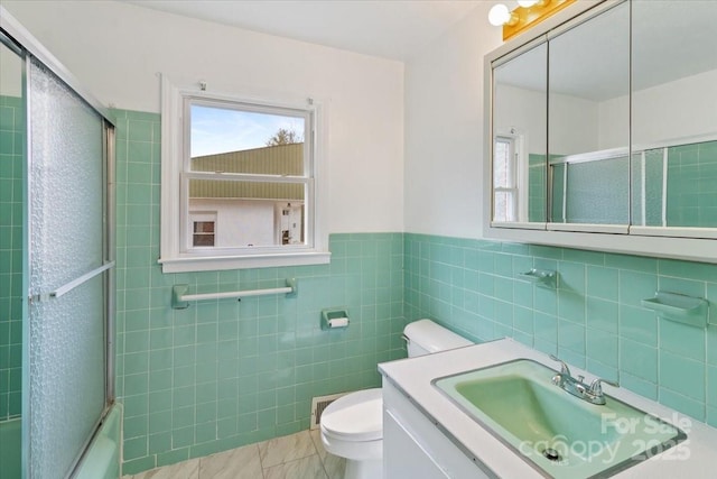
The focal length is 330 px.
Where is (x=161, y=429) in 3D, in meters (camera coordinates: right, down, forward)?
(-1.06, 1.02, 1.79)

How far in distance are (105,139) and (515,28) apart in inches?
74.4

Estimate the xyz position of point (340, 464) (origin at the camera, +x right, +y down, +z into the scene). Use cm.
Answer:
(-10, 123, 183)

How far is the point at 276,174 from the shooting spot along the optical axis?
2.09m

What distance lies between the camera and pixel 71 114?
126 centimetres

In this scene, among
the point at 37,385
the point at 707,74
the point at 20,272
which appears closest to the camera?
the point at 707,74

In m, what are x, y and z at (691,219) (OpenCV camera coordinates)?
(0.79, -0.05, 0.79)

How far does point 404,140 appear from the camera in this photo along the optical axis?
2.33 m

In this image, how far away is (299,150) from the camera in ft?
7.07

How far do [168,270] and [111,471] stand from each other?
0.93 m

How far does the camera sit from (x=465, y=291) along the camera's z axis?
1769 millimetres

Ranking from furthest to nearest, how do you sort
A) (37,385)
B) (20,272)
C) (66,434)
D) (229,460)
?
1. (229,460)
2. (20,272)
3. (66,434)
4. (37,385)

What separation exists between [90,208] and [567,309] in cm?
201

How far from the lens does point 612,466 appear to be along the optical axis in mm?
762

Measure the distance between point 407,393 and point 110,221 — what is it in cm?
161

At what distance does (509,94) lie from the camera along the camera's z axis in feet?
4.27

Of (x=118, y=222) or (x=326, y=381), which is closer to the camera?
(x=118, y=222)

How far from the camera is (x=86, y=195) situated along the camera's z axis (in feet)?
4.65

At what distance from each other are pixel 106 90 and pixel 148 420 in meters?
1.71

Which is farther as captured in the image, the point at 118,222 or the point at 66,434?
the point at 118,222

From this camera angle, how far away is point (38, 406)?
1.04m

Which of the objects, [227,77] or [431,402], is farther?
[227,77]

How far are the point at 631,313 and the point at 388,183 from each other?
155cm
